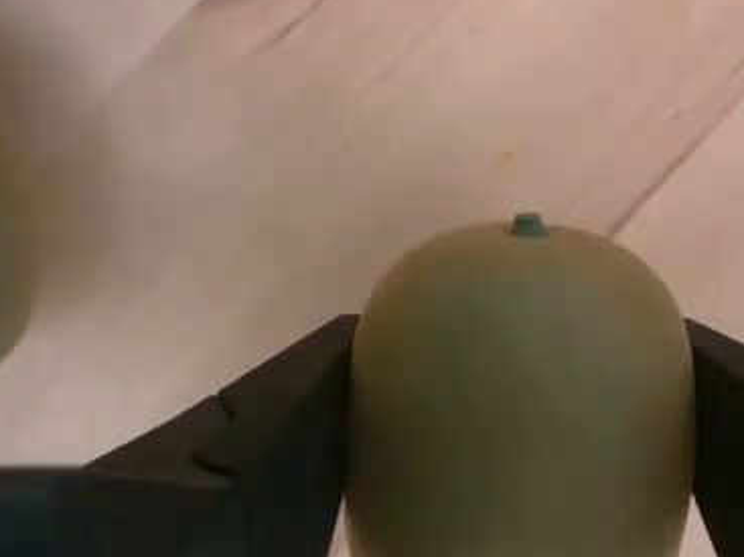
Q1. Robot, is the olive-green oval fruit seen at (x=519, y=476) under 6 cm from your finger tips? Yes or no?
A1. Yes

